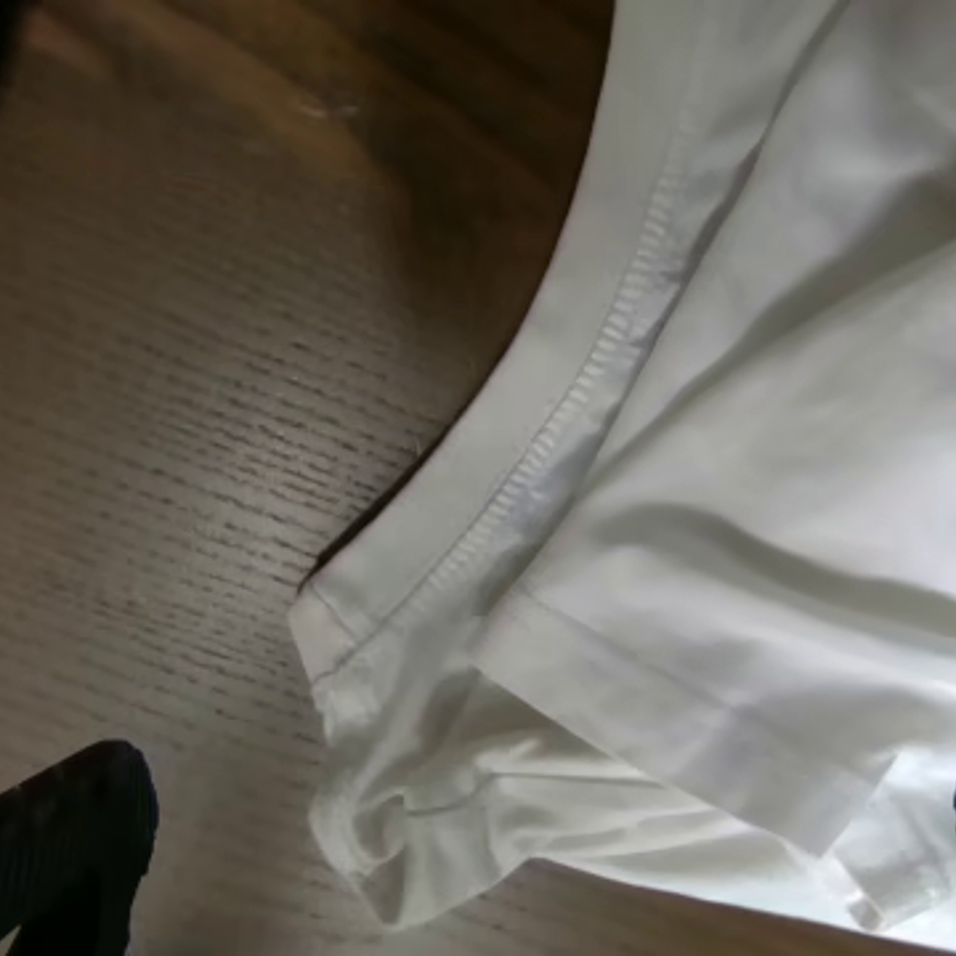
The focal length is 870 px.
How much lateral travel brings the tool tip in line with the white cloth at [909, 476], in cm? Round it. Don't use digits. eight centimetres right
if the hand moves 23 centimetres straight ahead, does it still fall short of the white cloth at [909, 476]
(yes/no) no
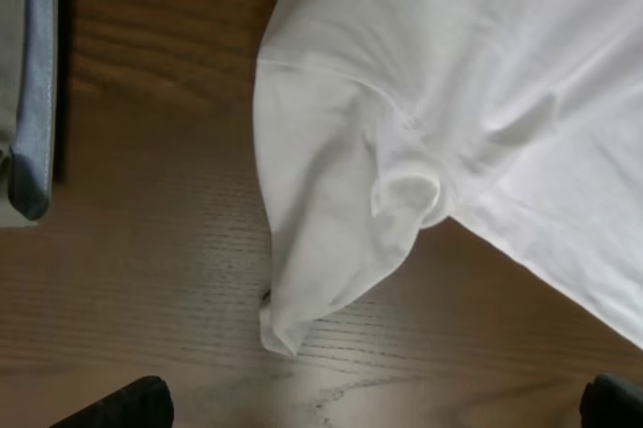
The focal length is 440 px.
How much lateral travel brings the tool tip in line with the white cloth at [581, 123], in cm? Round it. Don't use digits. thirteen centimetres right
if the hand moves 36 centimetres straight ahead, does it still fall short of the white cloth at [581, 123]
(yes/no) no
